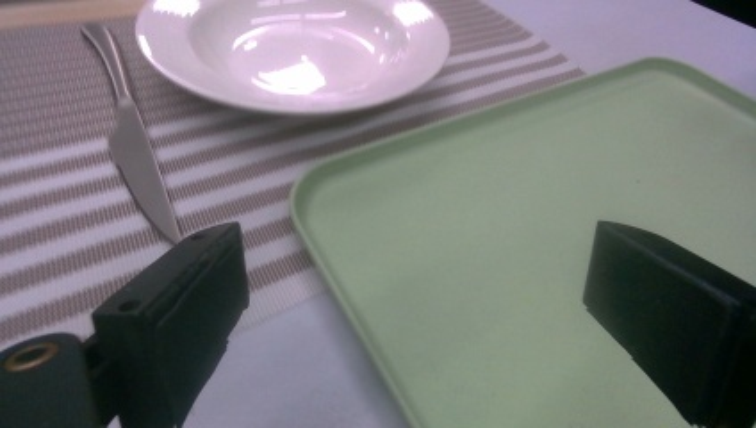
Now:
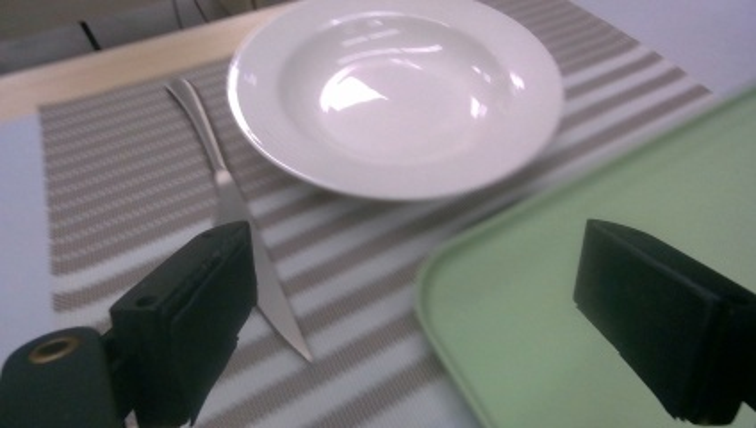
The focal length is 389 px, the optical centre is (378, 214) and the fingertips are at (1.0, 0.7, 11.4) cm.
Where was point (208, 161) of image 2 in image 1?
[113, 91]
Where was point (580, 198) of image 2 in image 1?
[460, 139]
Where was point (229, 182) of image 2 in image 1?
[129, 107]
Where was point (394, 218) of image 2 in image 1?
[289, 146]
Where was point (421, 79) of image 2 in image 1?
[328, 39]
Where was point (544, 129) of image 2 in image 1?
[427, 70]
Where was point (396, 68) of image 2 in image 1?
[305, 30]
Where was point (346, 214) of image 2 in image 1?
[243, 141]
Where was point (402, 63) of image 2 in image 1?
[311, 26]
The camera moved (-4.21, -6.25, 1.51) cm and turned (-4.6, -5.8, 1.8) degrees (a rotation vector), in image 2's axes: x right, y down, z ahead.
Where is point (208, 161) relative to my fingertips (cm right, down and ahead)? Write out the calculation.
Match in image 1: (113, 91)
Lens distortion: small
Corrected for the turn = (113, 91) rotated by (4.6, 5.8, -1.8) degrees = (157, 72)
Disparity in y = 72 − 161 = -89 px
Pixels from centre = 72 − 214 = -142 px
Depth = (focal length × move down − pixels from centre × move ahead) ÷ disparity = (389 × (-6.25) − (-142) × 1.51) ÷ (-89) = (-2431.25 − (-214.42)) ÷ (-89) = -2216.83 ÷ (-89) = 24.9 cm
Right of the camera = (x − centre x) × depth ÷ focal length = (208 − 378) × 24.9 ÷ 389 = -10.9 cm
Down from the camera = (y − centre y) × depth ÷ focal length = (161 − 214) × 24.9 ÷ 389 = -3.4 cm
From the fingertips = (right, down, depth) − fingertips = (-10.9, -3.4, 24.9) − (1.0, 0.7, 11.4) = (-11.9, -4.1, 13.5) cm
Between the fingers? no
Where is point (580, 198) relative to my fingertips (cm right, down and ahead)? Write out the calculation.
Match in image 1: (460, 139)
Lens distortion: small
Corrected for the turn = (460, 139) rotated by (4.6, 5.8, -1.8) degrees = (501, 100)
Disparity in y = 100 − 198 = -98 px
Pixels from centre = 100 − 214 = -114 px
Depth = (focal length × move down − pixels from centre × move ahead) ÷ disparity = (389 × (-6.25) − (-114) × 1.51) ÷ (-98) = (-2431.25 − (-172.14)) ÷ (-98) = -2259.11 ÷ (-98) = 23.1 cm
Right of the camera = (x − centre x) × depth ÷ focal length = (580 − 378) × 23.1 ÷ 389 = 12.0 cm
Down from the camera = (y − centre y) × depth ÷ focal length = (198 − 214) × 23.1 ÷ 389 = -1.0 cm
From the fingertips = (right, down, depth) − fingertips = (12.0, -1.0, 23.1) − (1.0, 0.7, 11.4) = (11.0, -1.7, 11.7) cm
Between the fingers? no
